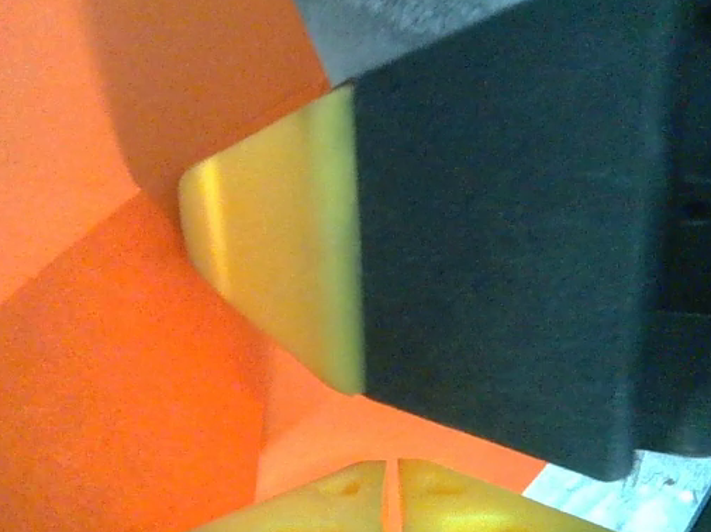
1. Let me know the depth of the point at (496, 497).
2.8 inches
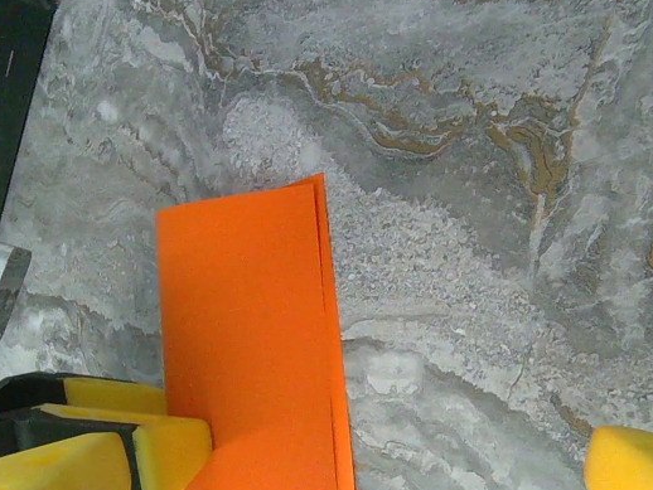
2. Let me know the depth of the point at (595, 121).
5.1 inches
